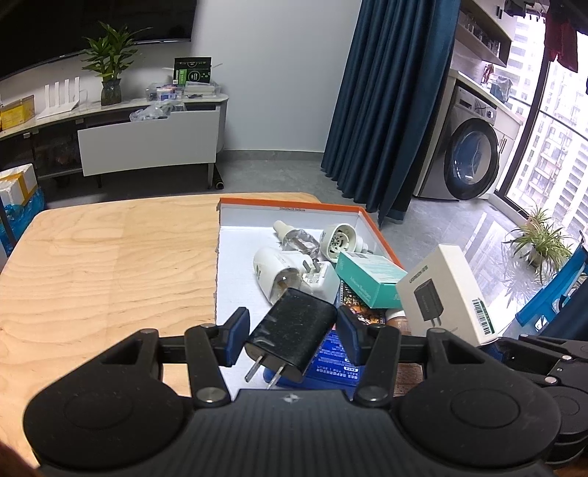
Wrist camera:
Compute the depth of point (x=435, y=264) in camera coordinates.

It's about 17.0 centimeters away.

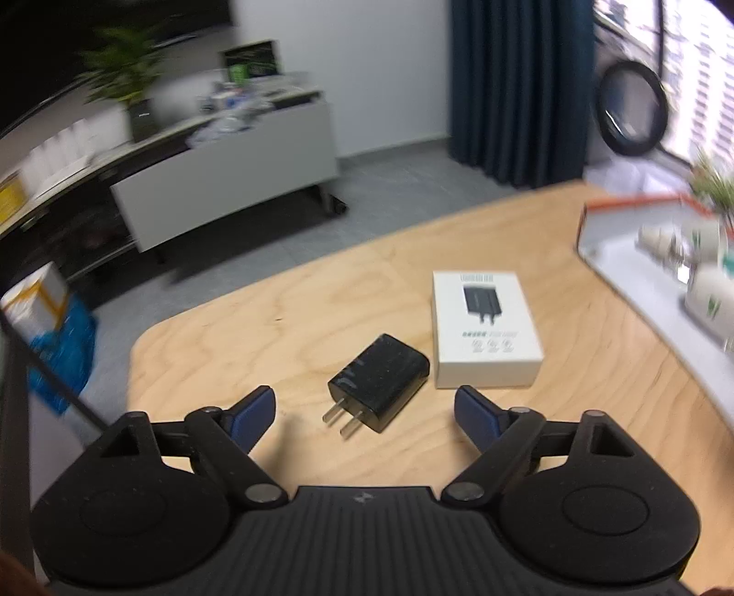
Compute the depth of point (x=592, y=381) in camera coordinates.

It's about 19.1 centimeters away.

